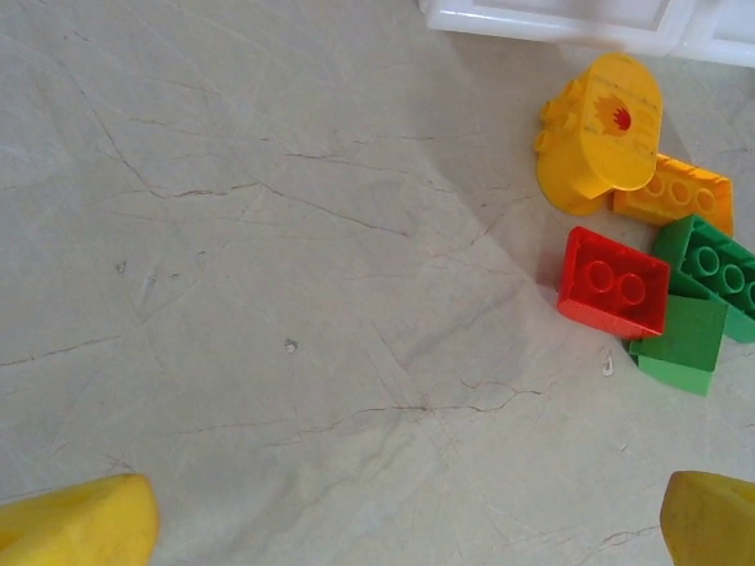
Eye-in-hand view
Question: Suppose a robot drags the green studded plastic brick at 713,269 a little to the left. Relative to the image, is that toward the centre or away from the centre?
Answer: Toward the centre

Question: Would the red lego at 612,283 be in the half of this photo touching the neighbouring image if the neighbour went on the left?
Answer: No

